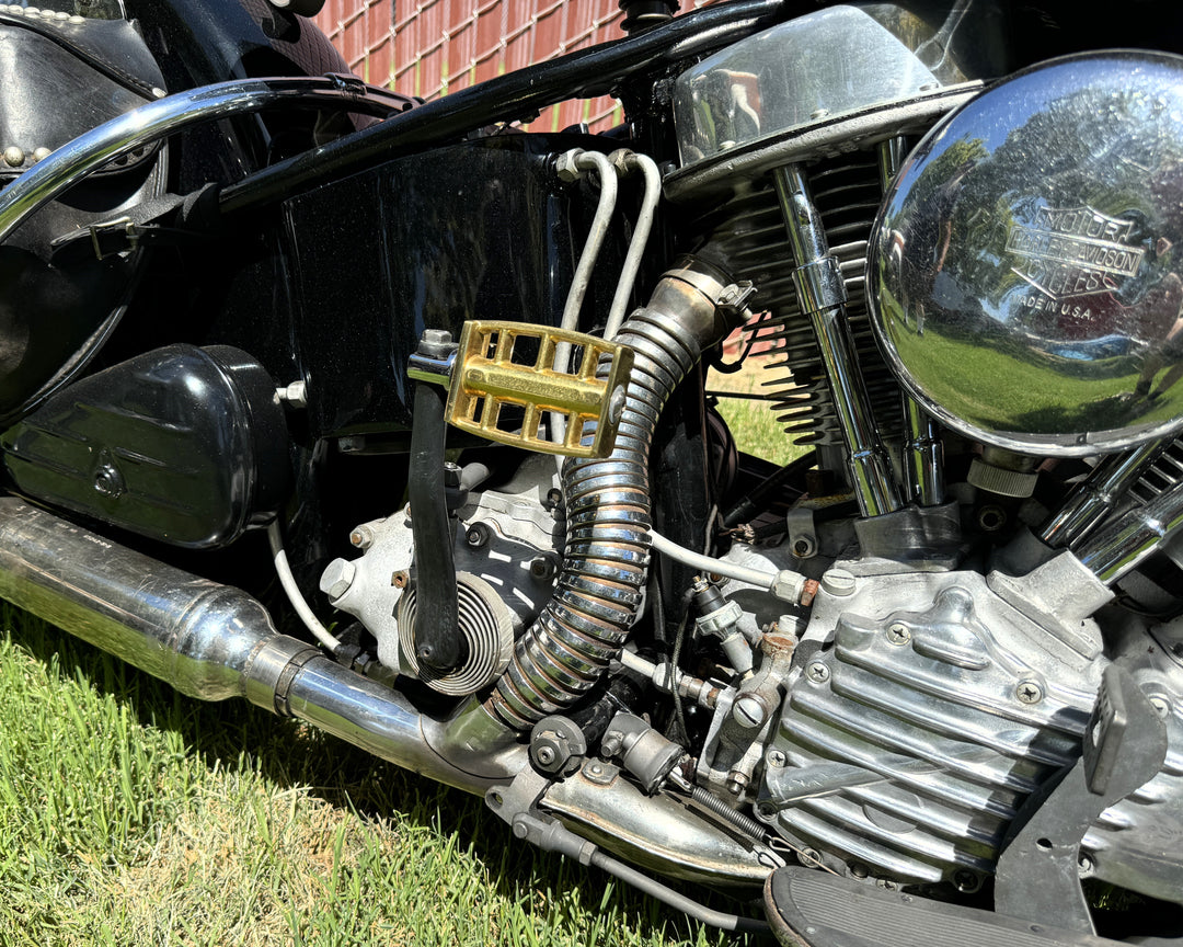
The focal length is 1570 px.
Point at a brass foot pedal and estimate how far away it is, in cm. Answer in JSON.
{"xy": [536, 387], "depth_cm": 85.7}
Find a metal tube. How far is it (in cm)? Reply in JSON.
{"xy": [915, 420], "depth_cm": 90.8}
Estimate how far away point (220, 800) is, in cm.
116.8
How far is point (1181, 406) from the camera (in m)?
0.800
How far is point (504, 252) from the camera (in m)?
0.977
